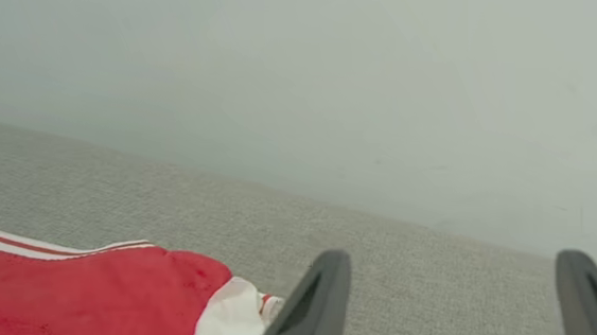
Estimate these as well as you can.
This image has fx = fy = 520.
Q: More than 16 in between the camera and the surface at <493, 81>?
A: Yes.
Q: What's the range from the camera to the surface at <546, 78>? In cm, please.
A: Around 48.5 cm.
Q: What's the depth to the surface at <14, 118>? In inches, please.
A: Around 29.1 in.
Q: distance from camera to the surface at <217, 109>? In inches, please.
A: Around 24.9 in.
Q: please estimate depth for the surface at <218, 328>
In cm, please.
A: Around 23.5 cm.
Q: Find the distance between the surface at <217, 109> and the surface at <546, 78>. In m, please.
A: Around 0.359 m.
